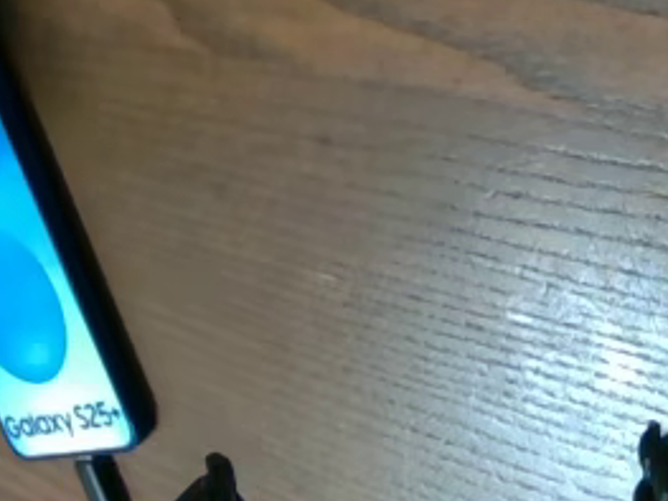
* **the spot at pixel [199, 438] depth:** 26.4 centimetres.
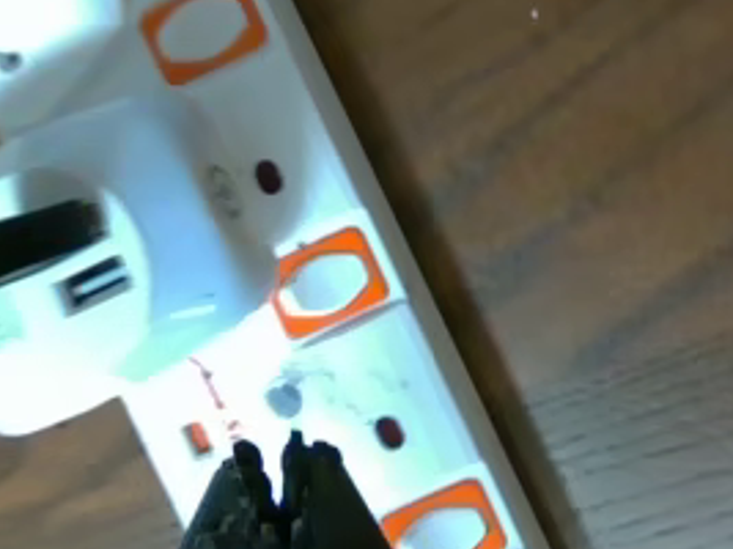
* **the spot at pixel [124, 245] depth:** 14.0 centimetres.
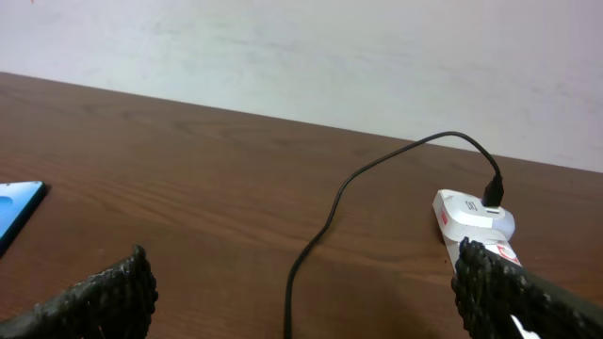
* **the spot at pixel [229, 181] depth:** 42.4 centimetres.
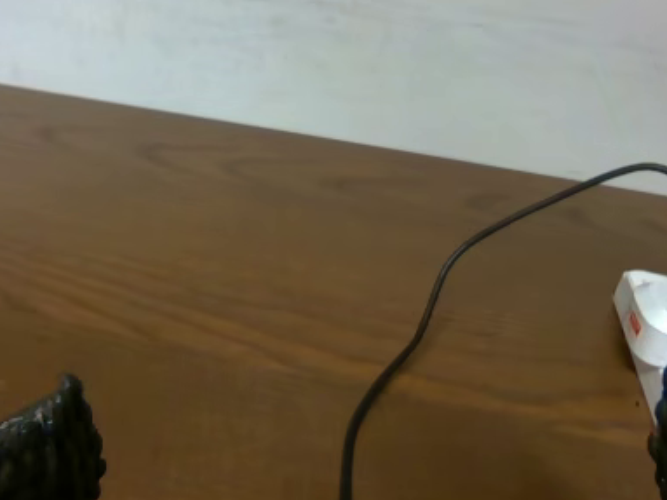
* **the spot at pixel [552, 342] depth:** 36.1 centimetres.
